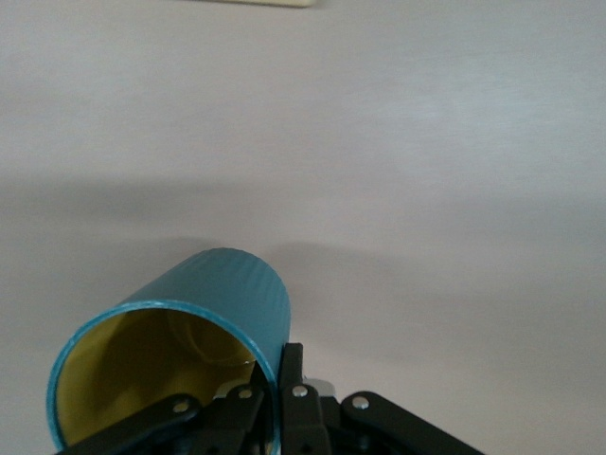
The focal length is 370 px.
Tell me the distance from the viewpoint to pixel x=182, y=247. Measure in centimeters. ~28.1 cm
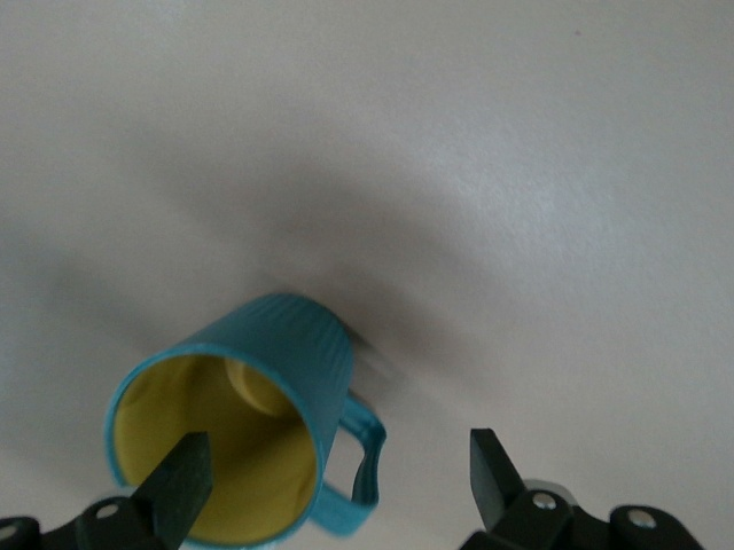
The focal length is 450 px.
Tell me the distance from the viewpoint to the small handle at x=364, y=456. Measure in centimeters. ~24.6 cm
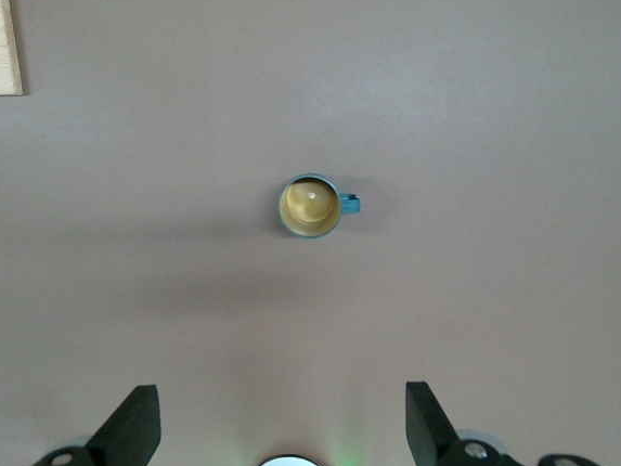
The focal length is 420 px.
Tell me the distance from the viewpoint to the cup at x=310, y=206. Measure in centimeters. ~62.4 cm
